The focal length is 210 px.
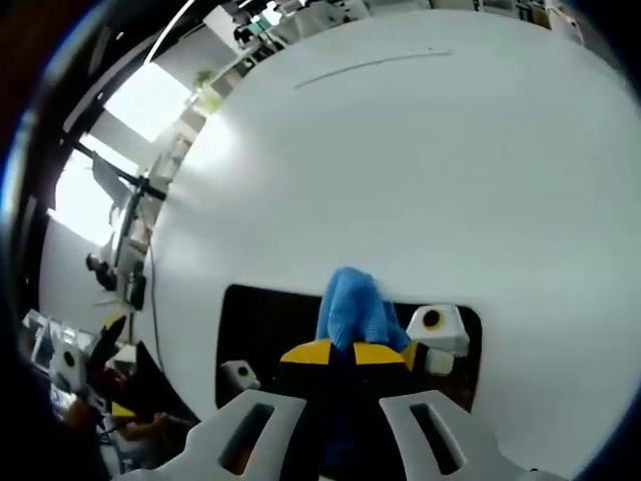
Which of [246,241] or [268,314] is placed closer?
[268,314]

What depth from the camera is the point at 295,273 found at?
17.5cm

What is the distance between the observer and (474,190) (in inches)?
5.07

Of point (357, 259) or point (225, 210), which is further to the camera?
point (225, 210)

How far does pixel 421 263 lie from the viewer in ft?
0.43

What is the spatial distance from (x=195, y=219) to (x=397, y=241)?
0.33 m

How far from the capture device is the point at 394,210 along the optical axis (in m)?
0.15

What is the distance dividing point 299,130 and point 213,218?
176 mm

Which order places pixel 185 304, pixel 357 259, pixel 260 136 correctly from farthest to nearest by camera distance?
pixel 260 136
pixel 185 304
pixel 357 259

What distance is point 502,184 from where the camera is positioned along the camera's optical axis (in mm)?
118

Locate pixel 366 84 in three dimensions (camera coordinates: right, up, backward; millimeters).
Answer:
(48, 228, -233)

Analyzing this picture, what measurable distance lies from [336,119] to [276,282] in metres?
0.20

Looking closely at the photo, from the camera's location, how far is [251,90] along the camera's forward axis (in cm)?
48.6

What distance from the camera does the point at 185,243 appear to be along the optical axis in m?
0.30

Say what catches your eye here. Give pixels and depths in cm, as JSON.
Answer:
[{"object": "bunched blue cleaning cloth", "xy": [356, 308], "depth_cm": 10.8}]

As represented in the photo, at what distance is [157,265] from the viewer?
360mm

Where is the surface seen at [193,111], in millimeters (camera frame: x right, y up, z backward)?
(-2776, 2684, -2917)

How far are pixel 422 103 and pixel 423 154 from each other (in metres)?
0.08
